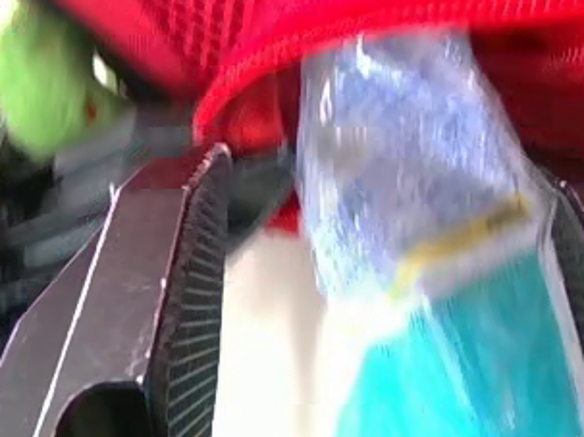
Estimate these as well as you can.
Input: Where along the depth axis is the blue packet at x=430, y=241, counting from the camera?
(a) 23.0 centimeters
(b) 7.8 centimeters
(c) 13.4 centimeters
Output: b
Input: camera to the surface at x=417, y=178 distance pls
(a) 2.0 centimeters
(b) 7.9 centimeters
(c) 4.0 centimeters
(d) 1.0 centimeters
Output: b
Input: In this picture, how far from the camera is the surface at x=471, y=434?
(a) 7.4 centimeters
(b) 21.9 centimeters
(c) 12.7 centimeters
(d) 37.8 centimeters
Output: a
Input: If I'm looking through this camera, how far away is the surface at x=515, y=52?
(a) 4.2 centimeters
(b) 8.2 centimeters
Output: b
Input: How far away from the viewer does the surface at x=467, y=353 sit?
(a) 27.6 centimeters
(b) 17.9 centimeters
(c) 7.5 centimeters
(d) 11.5 centimeters
Output: c
Input: Depth estimate for the surface at x=159, y=233, please.
(a) 11.1 centimeters
(b) 16.9 centimeters
(c) 7.3 centimeters
Output: c
